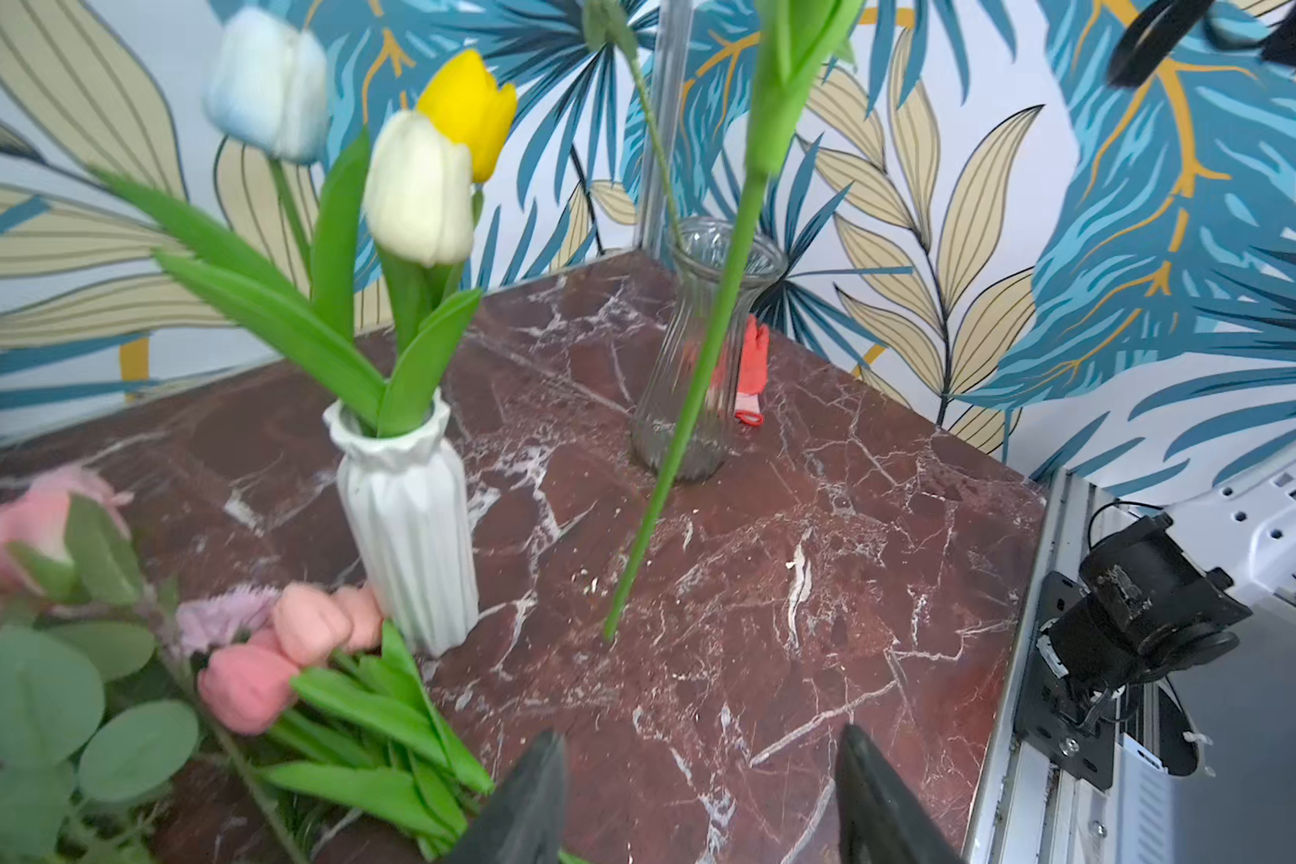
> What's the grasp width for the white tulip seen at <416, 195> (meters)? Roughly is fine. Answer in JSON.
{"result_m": 0.04}
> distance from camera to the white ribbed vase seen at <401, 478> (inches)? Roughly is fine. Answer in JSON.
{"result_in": 10}
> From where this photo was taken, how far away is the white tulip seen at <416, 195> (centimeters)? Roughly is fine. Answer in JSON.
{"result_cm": 17}
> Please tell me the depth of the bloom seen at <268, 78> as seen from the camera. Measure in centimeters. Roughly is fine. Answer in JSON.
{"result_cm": 17}
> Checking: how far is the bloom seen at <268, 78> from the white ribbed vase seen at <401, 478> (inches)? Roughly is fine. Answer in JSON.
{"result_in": 6}
